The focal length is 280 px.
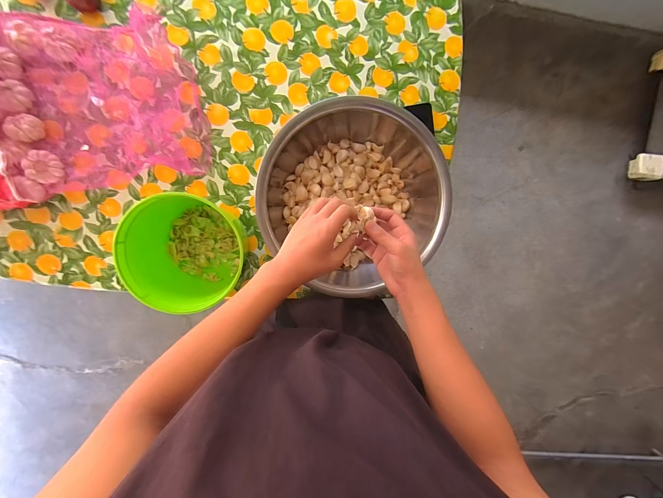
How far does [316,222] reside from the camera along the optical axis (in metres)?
0.42

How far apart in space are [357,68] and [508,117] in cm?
112.0

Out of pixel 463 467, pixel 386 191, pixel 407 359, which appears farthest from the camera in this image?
pixel 386 191

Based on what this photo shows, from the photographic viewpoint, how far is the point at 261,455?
0.19m

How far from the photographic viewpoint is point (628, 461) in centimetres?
158.9

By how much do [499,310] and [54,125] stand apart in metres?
1.81

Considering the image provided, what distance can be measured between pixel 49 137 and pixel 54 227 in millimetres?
184

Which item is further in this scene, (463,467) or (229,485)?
(463,467)

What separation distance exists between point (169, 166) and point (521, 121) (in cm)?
155.9

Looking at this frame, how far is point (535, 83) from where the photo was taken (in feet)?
4.48

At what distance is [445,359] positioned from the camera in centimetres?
39.2

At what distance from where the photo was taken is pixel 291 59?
61.3cm

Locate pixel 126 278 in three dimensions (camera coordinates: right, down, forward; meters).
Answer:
(-0.361, 0.052, 0.498)

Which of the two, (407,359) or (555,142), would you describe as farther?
(555,142)

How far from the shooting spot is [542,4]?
134.2cm

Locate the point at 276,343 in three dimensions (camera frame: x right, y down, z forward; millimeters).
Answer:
(-71, 122, 367)

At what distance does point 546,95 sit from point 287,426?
1824mm

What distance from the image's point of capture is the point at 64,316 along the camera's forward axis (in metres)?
1.28

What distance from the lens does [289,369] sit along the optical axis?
32.0cm

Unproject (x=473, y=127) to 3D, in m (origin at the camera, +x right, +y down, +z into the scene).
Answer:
(0.673, -0.571, 1.339)

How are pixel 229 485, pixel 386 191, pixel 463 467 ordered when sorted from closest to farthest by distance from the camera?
pixel 229 485 → pixel 463 467 → pixel 386 191

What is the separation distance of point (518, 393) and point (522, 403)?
0.06m
